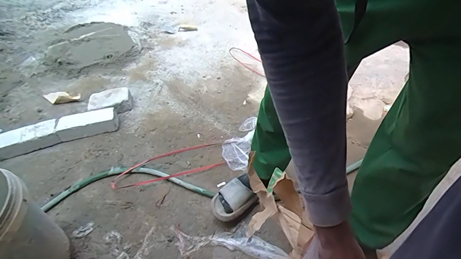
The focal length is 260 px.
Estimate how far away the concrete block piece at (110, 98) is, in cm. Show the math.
Edges: (87, 106), (132, 99)
Physical size ≈ 24.3 cm
Size in the image = √((132 - 87)² + (106 - 99)²) = 46 px
Depth = focal length × physical size / size in the image = 260 × 24.3 / 46 = 137.3 cm
